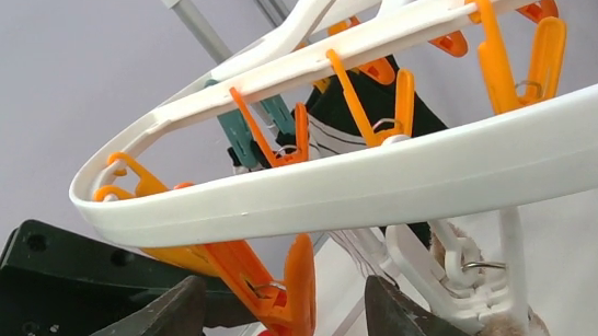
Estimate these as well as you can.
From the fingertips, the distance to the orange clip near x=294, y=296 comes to 0.8 in.
